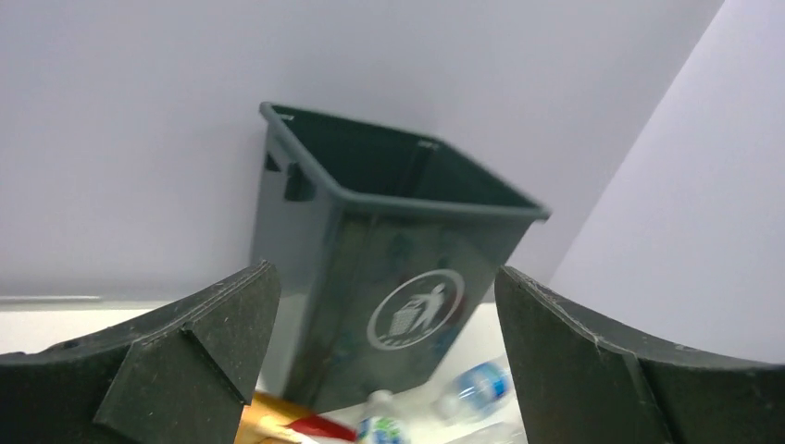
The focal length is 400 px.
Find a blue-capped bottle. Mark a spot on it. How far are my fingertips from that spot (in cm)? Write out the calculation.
Where the fingertips would meet: pixel (385, 271), depth ~ 14.9 cm
Blue-capped bottle: pixel (475, 395), depth ~ 61.7 cm
Forward = object depth - fingertip depth = 61.7 - 14.9 = 46.8 cm
Right of the fingertips ~ 12.4 cm
Down from the fingertips ~ 24.4 cm
Straight-line distance = sqrt(forward**2 + right**2 + down**2) = sqrt(46.8**2 + 12.4**2 + 24.4**2) = 54.2 cm
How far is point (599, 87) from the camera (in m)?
0.781
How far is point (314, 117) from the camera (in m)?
0.552
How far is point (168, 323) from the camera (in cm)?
8.8
